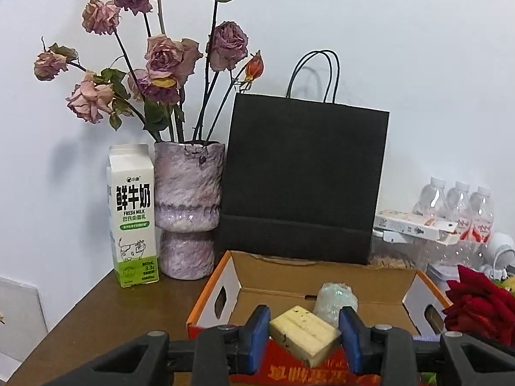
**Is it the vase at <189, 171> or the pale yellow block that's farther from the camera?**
the vase

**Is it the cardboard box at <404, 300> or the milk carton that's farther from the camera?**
the cardboard box

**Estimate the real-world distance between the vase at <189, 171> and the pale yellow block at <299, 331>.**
42.0 centimetres

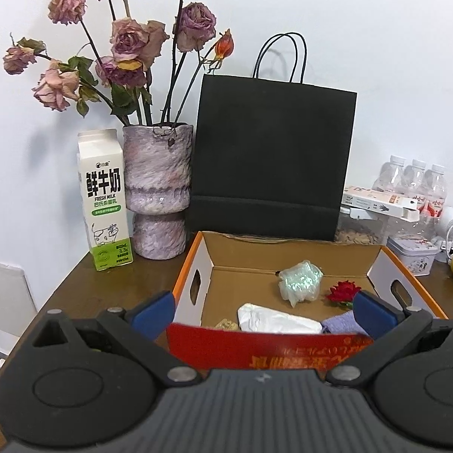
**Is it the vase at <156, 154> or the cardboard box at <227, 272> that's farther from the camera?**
the cardboard box

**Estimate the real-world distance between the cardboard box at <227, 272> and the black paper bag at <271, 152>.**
21.5 centimetres

